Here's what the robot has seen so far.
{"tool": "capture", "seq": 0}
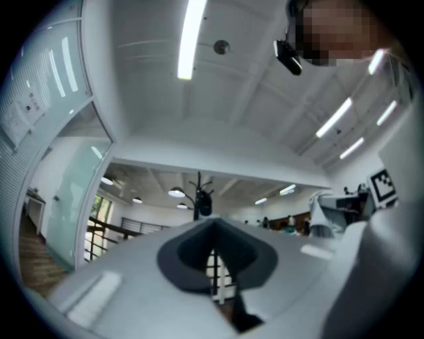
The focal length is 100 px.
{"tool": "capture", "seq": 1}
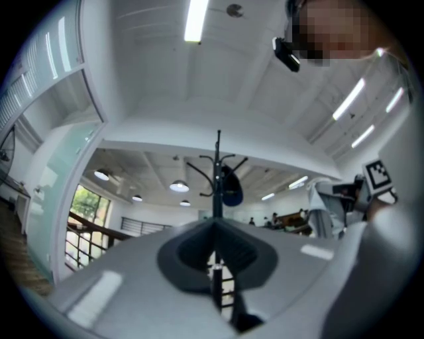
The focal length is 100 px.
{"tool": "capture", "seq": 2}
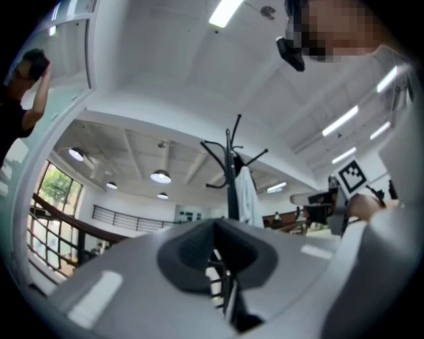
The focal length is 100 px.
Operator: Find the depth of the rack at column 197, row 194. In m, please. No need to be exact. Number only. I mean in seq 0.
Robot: 1.0
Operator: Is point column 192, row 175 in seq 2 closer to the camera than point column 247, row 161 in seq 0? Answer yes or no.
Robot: no
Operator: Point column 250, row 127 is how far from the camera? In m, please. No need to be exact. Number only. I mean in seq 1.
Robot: 2.0
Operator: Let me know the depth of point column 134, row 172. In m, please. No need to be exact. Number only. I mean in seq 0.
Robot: 4.3
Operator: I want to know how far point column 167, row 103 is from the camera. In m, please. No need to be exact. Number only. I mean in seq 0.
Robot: 2.0
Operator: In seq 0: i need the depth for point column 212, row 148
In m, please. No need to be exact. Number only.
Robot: 2.2
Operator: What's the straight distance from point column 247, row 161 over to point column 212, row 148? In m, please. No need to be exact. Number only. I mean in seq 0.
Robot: 0.9
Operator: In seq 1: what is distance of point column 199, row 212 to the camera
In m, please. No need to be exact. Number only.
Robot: 6.2
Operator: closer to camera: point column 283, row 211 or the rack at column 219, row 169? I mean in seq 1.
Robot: rack at column 219, row 169
